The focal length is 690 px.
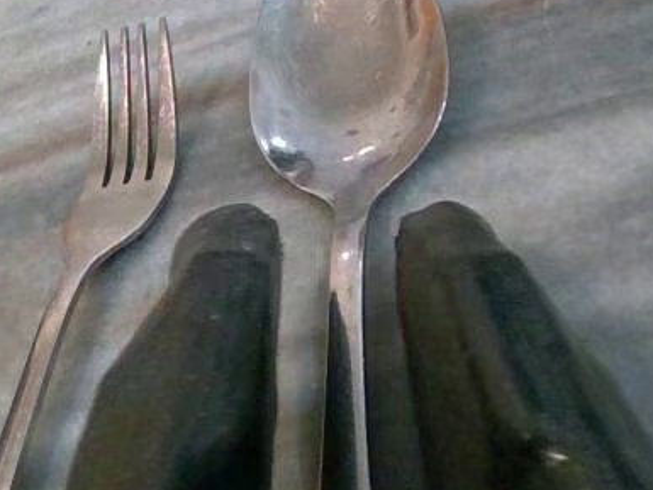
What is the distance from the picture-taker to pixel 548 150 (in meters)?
0.111

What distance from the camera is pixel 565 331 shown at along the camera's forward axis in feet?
0.260

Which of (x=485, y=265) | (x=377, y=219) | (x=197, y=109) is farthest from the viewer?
(x=197, y=109)

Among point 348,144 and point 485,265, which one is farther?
point 348,144

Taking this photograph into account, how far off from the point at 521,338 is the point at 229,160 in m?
0.079

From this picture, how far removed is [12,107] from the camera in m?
0.180

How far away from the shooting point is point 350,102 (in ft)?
0.415

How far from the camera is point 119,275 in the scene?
0.423 ft

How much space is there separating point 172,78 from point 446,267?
0.309 feet

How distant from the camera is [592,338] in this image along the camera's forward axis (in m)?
0.090

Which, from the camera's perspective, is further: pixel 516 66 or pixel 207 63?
pixel 207 63

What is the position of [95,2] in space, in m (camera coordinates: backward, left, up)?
(-0.201, 0.069, 0.072)

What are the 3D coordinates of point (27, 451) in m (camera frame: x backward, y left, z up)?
(-0.112, 0.048, -0.033)

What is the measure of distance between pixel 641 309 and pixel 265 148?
0.072m

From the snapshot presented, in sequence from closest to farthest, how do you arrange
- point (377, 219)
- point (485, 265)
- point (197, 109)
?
point (485, 265)
point (377, 219)
point (197, 109)

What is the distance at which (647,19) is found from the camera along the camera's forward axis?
4.72 inches

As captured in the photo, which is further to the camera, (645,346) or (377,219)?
(377,219)

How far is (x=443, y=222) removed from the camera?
10.1 centimetres

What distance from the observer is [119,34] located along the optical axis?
7.23 inches

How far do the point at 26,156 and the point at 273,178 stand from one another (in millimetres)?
70

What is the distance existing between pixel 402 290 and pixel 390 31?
0.055m

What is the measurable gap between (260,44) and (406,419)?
79 millimetres

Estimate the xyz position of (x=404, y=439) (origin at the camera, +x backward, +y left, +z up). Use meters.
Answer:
(-0.091, -0.010, -0.025)
